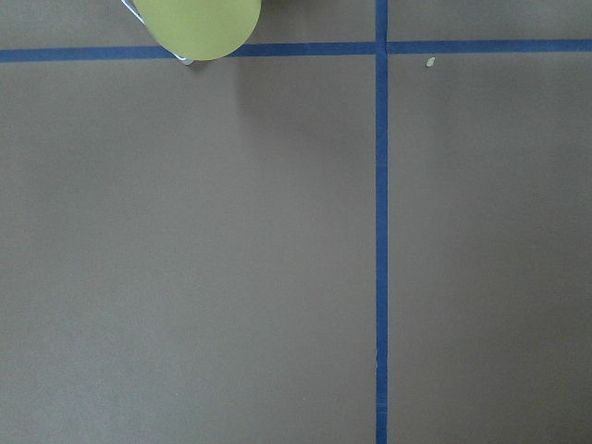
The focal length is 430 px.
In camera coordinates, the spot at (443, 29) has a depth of 34.5 cm.
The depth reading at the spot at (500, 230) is 36.3 cm.
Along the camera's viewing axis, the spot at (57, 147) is 35.3 cm out.
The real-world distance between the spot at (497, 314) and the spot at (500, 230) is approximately 7.3 cm.
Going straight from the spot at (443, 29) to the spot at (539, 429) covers 35.6 cm.
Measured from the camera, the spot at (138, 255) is 36.3 cm away.
